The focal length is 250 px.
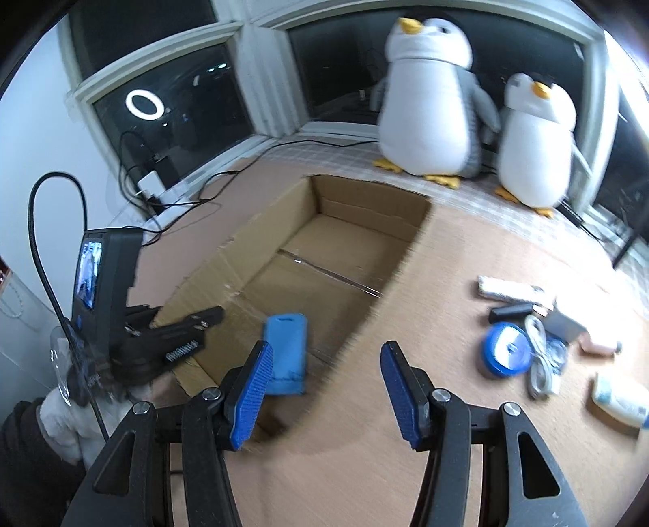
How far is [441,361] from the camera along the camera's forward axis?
19.1 centimetres

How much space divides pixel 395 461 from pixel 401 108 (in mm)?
425

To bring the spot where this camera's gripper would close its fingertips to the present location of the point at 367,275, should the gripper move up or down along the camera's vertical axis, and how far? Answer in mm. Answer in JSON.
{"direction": "up", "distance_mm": 42}

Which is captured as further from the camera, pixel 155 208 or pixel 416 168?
pixel 155 208

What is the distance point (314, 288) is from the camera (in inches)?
10.21

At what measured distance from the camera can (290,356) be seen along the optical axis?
20.7cm

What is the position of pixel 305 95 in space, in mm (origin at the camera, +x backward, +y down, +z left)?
(-534, -498, 56)

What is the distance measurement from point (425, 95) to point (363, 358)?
0.348 m

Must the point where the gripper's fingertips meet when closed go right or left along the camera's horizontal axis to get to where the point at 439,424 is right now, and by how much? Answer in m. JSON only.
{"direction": "right", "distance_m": 0.032}

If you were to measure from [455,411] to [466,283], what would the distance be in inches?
8.07

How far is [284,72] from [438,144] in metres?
0.455

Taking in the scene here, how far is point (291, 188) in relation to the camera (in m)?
0.286

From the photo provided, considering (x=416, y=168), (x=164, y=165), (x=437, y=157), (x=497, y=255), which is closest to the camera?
(x=497, y=255)

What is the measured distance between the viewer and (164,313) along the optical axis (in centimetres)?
20.7

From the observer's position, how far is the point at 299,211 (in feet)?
1.015

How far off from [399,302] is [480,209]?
0.670 feet

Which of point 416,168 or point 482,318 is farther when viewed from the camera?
point 416,168

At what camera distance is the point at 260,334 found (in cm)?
23.6

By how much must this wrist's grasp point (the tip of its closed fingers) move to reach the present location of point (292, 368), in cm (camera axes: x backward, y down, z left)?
(-7.0, 3.6, 2.9)

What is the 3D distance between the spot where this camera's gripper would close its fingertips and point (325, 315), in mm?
108

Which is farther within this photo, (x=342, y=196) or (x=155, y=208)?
(x=155, y=208)

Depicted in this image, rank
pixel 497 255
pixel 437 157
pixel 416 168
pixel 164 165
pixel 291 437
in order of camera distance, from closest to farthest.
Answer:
pixel 291 437 < pixel 497 255 < pixel 437 157 < pixel 416 168 < pixel 164 165

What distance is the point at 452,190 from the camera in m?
0.334

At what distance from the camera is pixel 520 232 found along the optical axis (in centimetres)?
25.8

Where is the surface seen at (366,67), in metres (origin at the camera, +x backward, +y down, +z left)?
(-0.383, -0.455, -0.086)

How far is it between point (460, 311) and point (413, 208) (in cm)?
11.4

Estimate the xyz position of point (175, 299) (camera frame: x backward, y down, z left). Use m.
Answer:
(-0.214, 0.017, 0.147)
